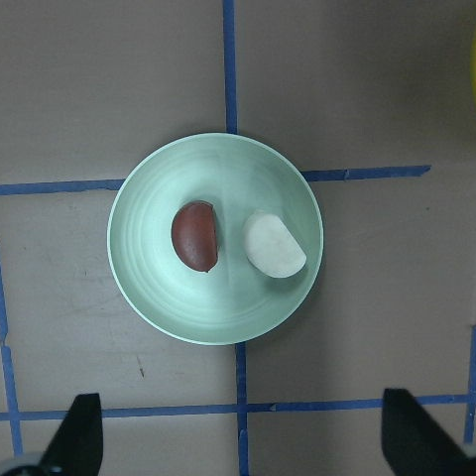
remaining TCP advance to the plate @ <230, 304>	29.2 cm
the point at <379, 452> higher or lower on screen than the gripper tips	lower
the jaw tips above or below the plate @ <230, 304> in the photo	below
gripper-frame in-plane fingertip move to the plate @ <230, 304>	right: 1.3 cm / down: 4.0 cm
